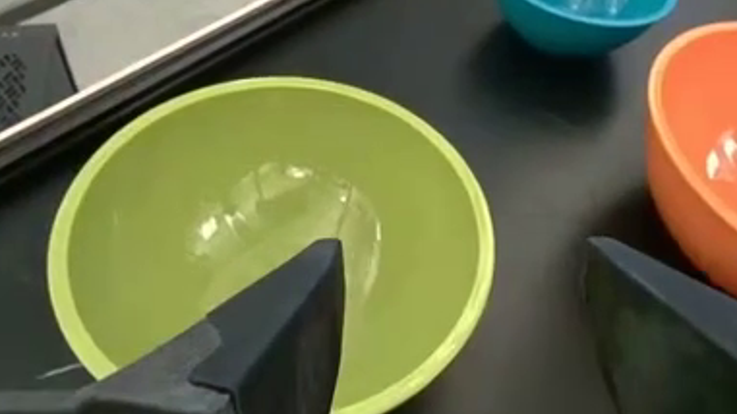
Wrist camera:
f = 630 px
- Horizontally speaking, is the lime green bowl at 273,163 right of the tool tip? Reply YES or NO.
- NO
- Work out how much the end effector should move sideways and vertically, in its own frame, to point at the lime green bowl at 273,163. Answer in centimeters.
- It's 8.9 cm to the left and 7.2 cm down.
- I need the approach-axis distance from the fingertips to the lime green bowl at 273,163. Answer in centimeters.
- Close to 24.9 cm.
